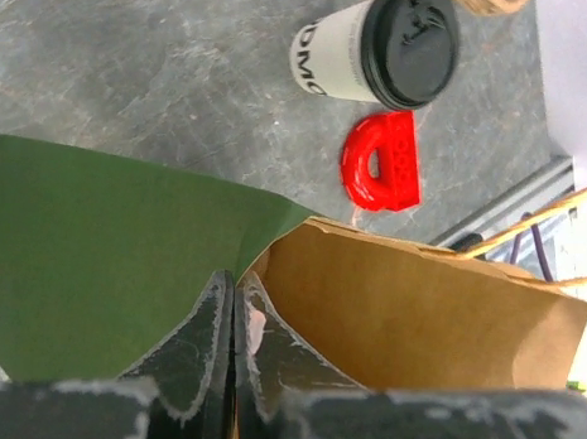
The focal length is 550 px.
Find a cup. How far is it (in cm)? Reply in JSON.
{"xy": [375, 54], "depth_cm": 37.2}
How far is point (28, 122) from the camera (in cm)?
36.8
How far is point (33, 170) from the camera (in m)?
0.296
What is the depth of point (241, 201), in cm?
16.0
